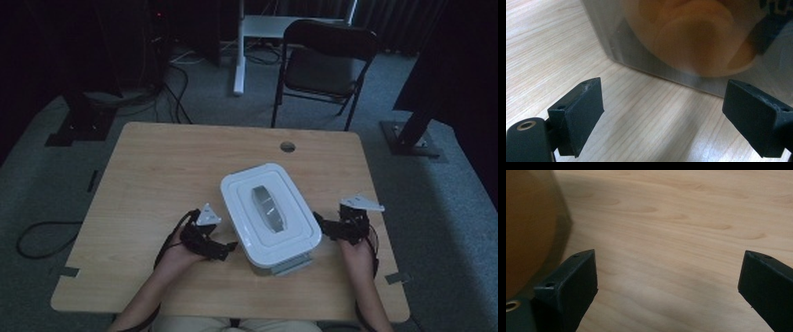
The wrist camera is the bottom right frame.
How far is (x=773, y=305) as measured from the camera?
7.5cm

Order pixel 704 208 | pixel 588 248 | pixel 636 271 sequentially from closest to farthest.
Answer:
pixel 636 271
pixel 588 248
pixel 704 208

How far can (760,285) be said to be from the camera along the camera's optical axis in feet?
0.27

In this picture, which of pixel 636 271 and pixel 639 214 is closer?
pixel 636 271

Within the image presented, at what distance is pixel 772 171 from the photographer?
0.825ft

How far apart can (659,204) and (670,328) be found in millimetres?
144

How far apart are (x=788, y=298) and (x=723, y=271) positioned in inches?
3.70

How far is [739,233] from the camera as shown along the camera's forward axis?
7.37 inches

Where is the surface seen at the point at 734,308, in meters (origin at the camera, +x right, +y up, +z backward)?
(0.066, -0.045, -0.141)

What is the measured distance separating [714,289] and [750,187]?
0.522ft

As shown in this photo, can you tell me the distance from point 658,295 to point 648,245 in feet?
0.18

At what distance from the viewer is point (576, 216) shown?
0.22m

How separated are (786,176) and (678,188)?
0.14m

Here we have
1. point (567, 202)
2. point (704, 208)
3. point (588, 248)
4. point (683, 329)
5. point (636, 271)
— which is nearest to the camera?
point (683, 329)

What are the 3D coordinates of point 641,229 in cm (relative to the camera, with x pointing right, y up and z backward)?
(-0.8, 2.4, -19.9)

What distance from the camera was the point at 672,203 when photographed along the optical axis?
222mm

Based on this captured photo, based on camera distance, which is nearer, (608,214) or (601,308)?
(601,308)

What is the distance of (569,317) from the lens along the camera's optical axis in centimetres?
7.0

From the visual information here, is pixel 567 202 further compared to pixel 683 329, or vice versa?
pixel 567 202

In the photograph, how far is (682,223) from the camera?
0.20 metres

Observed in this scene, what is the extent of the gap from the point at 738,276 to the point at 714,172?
6.64 inches

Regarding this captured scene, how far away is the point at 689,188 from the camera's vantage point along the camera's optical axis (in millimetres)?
240

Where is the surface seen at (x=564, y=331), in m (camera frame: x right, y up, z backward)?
(-0.031, -0.030, -0.066)
